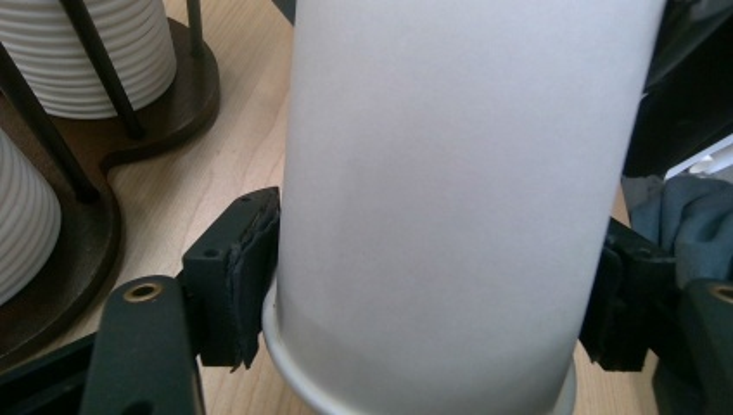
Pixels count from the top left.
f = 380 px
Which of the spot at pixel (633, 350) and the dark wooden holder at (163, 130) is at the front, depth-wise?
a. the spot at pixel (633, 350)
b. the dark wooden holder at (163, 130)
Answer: a
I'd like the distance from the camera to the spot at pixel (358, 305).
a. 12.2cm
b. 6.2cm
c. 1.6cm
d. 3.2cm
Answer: b
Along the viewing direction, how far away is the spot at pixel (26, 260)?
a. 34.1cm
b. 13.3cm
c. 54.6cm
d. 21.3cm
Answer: b
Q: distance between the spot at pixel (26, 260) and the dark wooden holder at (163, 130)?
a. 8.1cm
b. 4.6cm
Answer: a
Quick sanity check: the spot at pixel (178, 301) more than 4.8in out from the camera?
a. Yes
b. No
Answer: b
